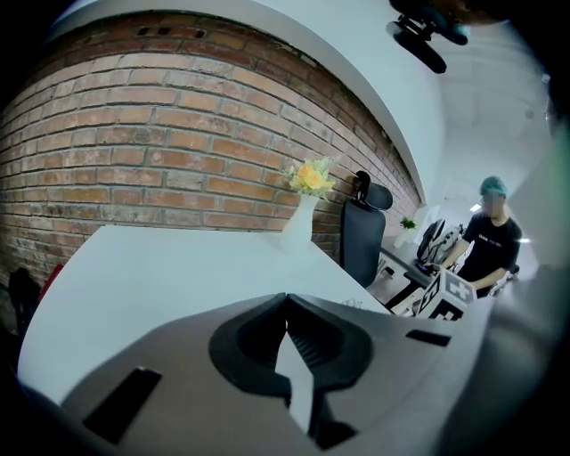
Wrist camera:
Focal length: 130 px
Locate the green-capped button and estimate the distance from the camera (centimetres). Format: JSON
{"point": null, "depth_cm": null}
